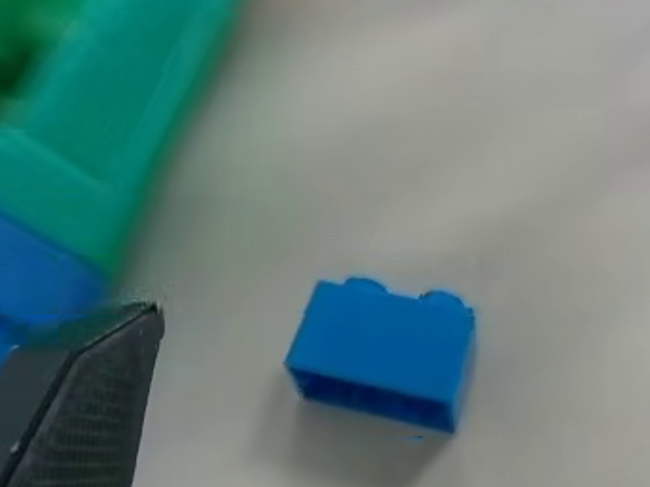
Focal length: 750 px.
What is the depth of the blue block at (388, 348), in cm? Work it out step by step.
Physical size ≈ 3.5 cm
Opposite edges: (299, 328), (469, 367)
Size in pixels = √((469 − 299)² + (367 − 328)²) = 174 px
Distance from the camera = focal length × physical size / size in pixels = 750 × 3.5 / 174 = 15.1 cm
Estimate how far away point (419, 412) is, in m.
0.145
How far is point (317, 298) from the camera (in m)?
0.155
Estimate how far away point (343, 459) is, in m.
0.148
